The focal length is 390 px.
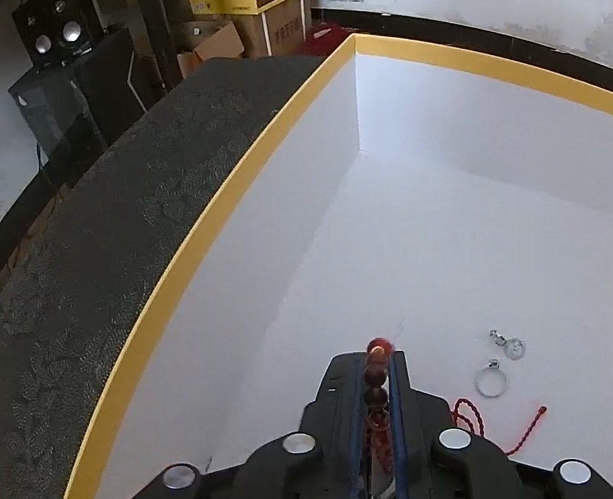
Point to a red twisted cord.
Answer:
(528, 431)

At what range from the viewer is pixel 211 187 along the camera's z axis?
1.045ft

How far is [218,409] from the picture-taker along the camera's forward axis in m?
0.188

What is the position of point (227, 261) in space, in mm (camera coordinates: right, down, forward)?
(-36, 5, 172)

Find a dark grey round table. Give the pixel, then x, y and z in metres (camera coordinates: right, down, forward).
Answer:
(118, 189), at (-0.183, -0.058, 0.339)

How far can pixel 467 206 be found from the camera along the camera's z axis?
0.871 ft

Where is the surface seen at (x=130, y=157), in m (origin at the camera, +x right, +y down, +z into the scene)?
(-0.185, -0.095, 0.365)

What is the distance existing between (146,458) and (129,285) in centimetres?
16.5

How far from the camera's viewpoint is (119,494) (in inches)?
4.48

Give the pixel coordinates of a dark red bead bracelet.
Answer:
(377, 366)

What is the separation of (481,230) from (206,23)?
1154 mm

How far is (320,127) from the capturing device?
0.754 ft

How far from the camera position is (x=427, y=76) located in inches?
9.29

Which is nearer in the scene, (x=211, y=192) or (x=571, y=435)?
(x=571, y=435)

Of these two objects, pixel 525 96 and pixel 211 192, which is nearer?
pixel 525 96

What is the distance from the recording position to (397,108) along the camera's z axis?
0.268 meters

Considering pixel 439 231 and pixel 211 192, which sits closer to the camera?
pixel 439 231

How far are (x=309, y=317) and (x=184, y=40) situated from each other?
118.7 cm

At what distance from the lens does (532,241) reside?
24.0 cm

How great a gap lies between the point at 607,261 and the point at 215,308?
26.5 cm
